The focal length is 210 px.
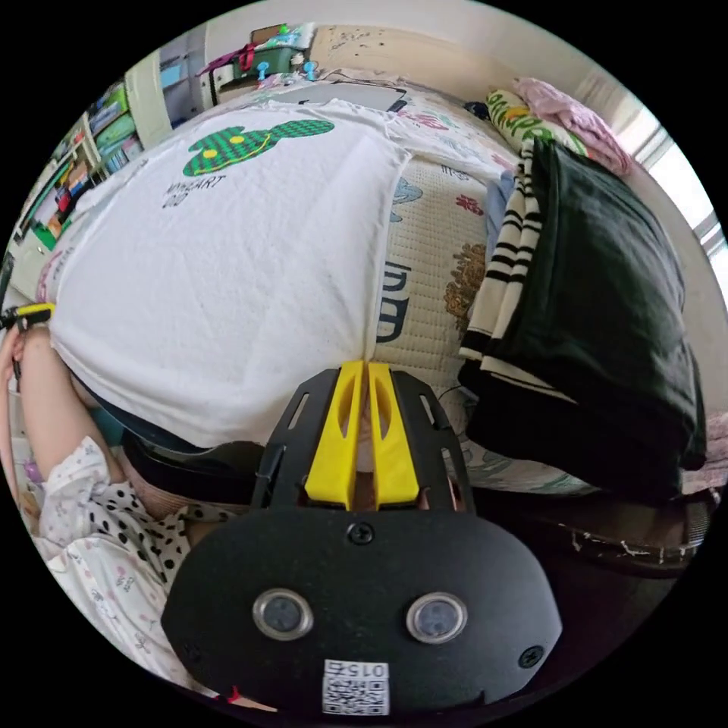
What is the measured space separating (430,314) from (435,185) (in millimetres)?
405

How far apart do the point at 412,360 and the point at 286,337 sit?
18.9 cm

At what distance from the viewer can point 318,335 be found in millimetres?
297

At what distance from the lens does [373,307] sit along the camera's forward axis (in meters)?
0.32

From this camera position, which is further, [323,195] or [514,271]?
[323,195]

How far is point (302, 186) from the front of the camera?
0.35 meters

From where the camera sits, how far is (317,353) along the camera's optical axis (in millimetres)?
295

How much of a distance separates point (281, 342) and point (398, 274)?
0.734 ft

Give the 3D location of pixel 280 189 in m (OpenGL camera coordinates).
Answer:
(-0.169, 0.388, -0.340)

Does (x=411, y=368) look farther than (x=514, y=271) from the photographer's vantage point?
Yes

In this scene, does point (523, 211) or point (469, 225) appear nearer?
point (523, 211)

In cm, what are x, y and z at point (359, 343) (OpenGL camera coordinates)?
(0.0, 4.1, -31.2)

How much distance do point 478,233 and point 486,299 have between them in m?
0.29

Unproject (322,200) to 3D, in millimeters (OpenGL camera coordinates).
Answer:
(-74, 343, -348)

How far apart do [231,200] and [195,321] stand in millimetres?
293

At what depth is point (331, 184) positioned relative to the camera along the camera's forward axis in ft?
1.18

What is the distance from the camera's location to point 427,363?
0.32m

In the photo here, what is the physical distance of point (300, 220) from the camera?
13.00 inches

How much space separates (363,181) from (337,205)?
12.3cm

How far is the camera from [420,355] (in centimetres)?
32.5

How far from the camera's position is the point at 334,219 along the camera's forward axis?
344 mm
